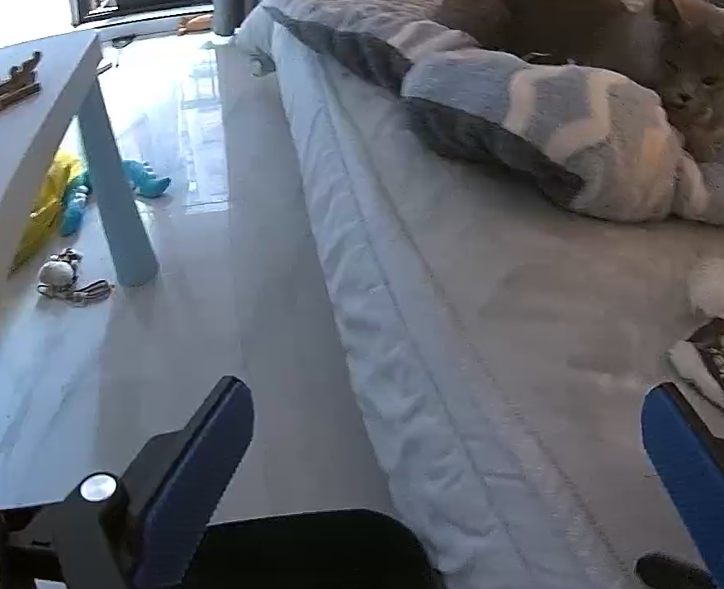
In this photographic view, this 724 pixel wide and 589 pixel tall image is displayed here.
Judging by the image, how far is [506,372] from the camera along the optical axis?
280 millimetres

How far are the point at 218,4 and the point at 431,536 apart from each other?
6.109 ft

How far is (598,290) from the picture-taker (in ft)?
0.987

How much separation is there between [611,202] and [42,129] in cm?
51.2

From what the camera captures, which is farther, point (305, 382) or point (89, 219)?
point (89, 219)

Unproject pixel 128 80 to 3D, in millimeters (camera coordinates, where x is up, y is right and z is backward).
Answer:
(678, -809, -1462)

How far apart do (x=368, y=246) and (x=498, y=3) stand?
27.6 cm

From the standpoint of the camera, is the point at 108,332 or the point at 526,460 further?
the point at 108,332

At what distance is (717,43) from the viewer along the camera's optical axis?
0.983 feet

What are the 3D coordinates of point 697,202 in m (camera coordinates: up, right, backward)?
(0.072, 0.276, -0.348)

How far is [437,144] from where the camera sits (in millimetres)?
396

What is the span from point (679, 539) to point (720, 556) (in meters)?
0.171

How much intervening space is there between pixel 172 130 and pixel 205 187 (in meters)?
0.301

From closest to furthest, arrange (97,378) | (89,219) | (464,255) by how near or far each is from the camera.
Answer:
1. (464,255)
2. (97,378)
3. (89,219)

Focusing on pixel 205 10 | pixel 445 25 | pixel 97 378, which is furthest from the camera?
pixel 205 10

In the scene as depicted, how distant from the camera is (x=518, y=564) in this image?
244 millimetres

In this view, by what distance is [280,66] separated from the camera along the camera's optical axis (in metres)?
0.963

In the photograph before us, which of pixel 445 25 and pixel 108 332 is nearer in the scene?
pixel 445 25

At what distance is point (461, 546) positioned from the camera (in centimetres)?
29.3

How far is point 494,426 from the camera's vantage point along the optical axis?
27.1 cm

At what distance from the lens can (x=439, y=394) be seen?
33.0 centimetres

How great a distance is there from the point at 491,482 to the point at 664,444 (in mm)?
196

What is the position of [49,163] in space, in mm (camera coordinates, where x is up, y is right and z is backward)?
(117, -316, -424)
